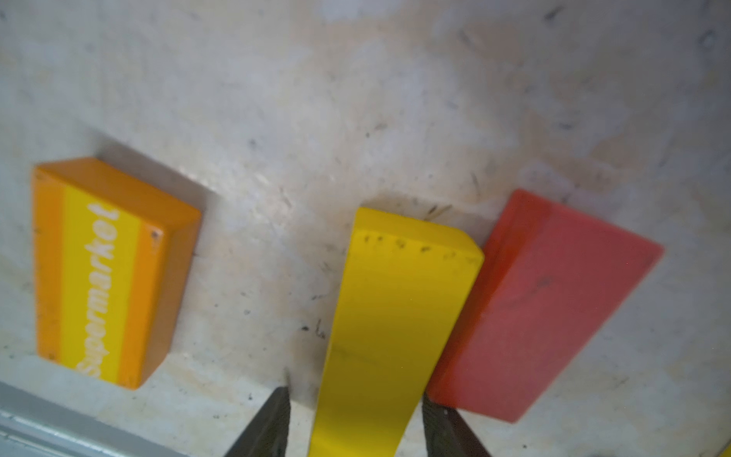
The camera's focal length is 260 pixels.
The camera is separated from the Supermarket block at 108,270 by 5.9cm.
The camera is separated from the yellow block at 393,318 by 6.2cm.
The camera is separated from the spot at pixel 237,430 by 10.3cm.
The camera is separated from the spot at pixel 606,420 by 9.8cm.
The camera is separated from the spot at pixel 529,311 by 6.3cm.
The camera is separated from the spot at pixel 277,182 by 6.4cm.
